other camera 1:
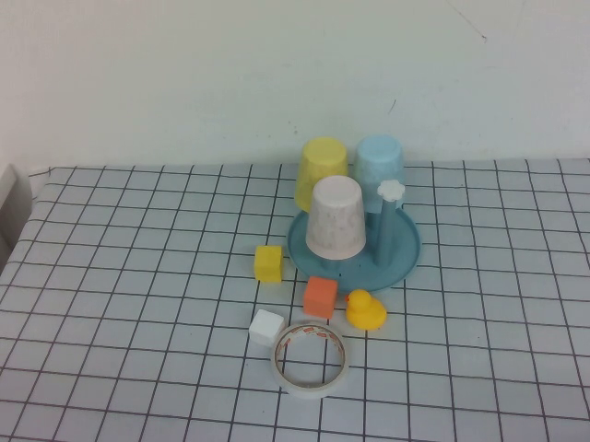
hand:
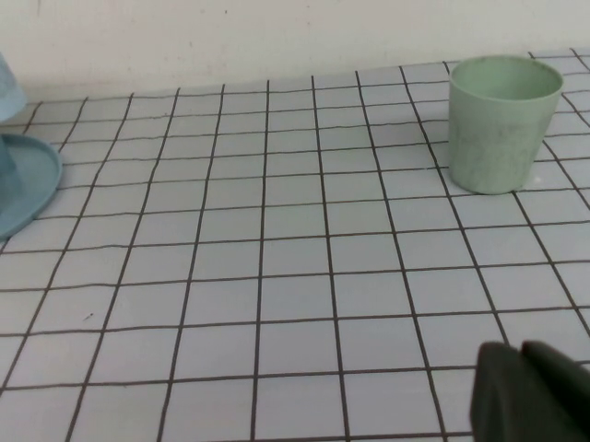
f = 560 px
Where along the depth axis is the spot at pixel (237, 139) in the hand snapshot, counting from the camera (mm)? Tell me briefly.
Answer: Looks like 483 millimeters.
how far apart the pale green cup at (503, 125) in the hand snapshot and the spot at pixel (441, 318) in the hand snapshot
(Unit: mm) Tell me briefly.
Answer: approx 137 millimeters
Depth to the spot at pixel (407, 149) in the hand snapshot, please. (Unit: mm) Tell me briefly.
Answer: Close to 459 millimeters.
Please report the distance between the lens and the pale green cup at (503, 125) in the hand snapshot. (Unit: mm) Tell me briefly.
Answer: 366 millimeters from the camera.
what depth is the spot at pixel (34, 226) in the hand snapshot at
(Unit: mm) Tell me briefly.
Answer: Maybe 404 millimeters.
